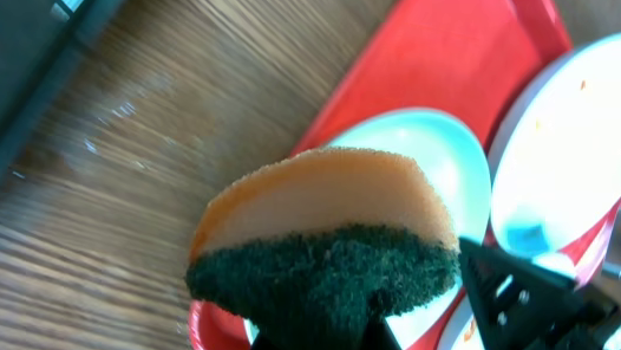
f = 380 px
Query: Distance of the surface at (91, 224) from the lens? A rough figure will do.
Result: 0.18 metres
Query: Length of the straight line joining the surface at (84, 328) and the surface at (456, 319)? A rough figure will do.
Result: 0.27 metres
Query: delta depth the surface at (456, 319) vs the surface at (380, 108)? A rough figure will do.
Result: 0.10 metres
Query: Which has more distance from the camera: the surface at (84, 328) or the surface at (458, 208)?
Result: the surface at (458, 208)
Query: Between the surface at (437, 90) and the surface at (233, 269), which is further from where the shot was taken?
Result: the surface at (437, 90)
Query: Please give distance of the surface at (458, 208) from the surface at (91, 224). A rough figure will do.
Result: 0.23 metres
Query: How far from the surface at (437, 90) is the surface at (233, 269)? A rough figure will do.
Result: 0.20 metres
